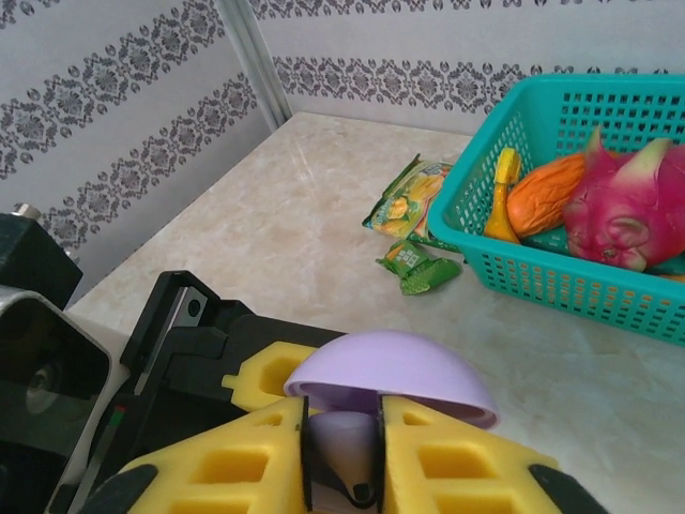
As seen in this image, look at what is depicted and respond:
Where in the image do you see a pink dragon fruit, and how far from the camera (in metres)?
(626, 210), 0.324 metres

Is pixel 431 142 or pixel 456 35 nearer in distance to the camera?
pixel 456 35

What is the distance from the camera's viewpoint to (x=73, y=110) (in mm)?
577

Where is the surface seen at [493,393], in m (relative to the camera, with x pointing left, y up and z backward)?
(-0.127, -0.111, -0.352)

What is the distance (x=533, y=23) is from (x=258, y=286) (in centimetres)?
42.8

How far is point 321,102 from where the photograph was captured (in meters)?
0.752

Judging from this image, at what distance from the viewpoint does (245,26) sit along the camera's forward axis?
710 millimetres

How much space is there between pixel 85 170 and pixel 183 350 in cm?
61.3

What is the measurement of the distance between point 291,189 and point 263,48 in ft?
0.954

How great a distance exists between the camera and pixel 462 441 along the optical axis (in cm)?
7.0

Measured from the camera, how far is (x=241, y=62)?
2.448 ft

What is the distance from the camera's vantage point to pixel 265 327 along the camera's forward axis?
0.389 ft

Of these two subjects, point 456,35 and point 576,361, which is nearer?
point 576,361

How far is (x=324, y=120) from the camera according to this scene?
75.6 cm

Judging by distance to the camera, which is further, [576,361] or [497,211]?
[497,211]

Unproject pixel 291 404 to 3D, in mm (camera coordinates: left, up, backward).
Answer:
(10, -29, -86)

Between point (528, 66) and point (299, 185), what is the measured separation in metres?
0.340

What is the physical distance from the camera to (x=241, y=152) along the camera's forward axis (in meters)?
0.804
